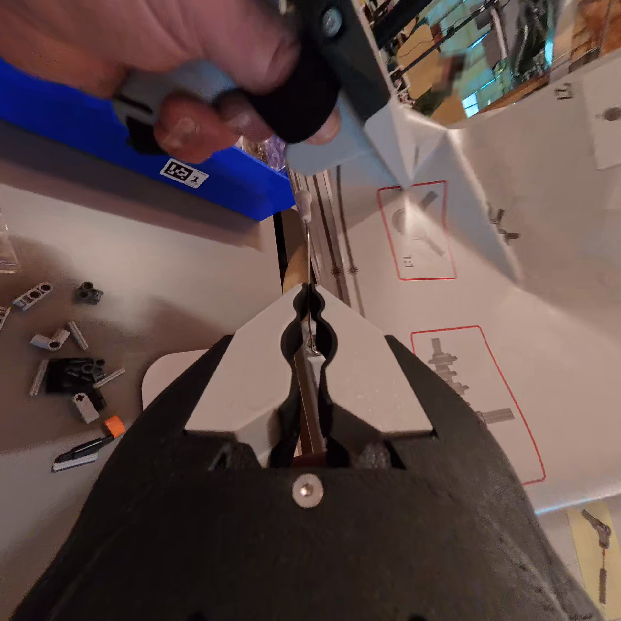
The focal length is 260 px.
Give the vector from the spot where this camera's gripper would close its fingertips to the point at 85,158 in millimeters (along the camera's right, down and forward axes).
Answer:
(-207, -124, 86)

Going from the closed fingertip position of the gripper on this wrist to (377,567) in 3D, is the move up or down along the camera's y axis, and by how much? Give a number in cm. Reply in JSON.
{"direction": "down", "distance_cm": 5.5}

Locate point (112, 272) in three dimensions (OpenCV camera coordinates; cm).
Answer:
(-17.6, -3.4, 23.2)

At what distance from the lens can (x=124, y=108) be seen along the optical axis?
0.126 metres

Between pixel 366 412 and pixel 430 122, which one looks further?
pixel 430 122

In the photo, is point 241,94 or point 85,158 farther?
point 85,158

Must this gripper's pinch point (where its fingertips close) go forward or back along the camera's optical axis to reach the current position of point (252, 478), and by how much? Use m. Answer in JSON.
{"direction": "back", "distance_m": 0.101}

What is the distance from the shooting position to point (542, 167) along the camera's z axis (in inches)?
6.05

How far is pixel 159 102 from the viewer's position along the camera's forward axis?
4.74 inches

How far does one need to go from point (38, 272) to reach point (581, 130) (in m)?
0.365

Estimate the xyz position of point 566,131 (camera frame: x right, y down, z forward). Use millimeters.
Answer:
(145, -102, 148)

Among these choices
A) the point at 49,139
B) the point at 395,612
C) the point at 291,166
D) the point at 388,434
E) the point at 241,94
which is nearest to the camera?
the point at 395,612

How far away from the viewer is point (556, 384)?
0.143 m

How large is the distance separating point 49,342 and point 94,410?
0.058 m

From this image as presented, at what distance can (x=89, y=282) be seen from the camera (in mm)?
211

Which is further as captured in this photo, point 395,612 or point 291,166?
point 291,166

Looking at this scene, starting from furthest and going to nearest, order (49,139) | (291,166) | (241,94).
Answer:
(49,139) → (291,166) → (241,94)

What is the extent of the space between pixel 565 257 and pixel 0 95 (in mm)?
387

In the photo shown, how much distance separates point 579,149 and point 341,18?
156mm

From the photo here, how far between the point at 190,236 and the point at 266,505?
310mm

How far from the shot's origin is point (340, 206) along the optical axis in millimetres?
164

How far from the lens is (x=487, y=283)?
6.61 inches

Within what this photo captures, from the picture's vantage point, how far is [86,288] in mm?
211

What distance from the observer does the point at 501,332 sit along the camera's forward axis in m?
0.158

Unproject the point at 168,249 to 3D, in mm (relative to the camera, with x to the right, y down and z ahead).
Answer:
(-151, -65, 278)

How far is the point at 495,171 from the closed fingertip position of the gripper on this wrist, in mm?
134

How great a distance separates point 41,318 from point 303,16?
24.4cm
